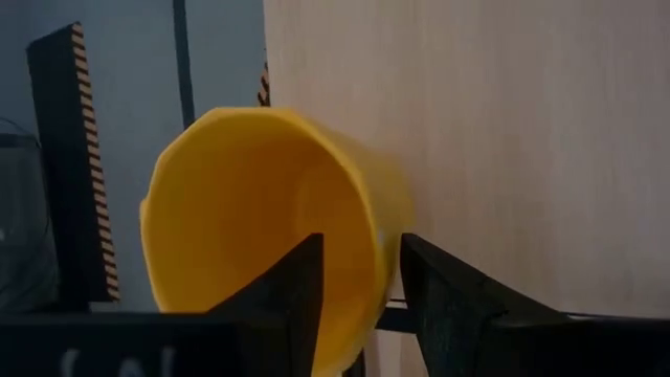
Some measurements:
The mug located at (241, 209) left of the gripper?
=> yes
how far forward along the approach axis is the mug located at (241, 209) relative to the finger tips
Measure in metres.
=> 0.043 m
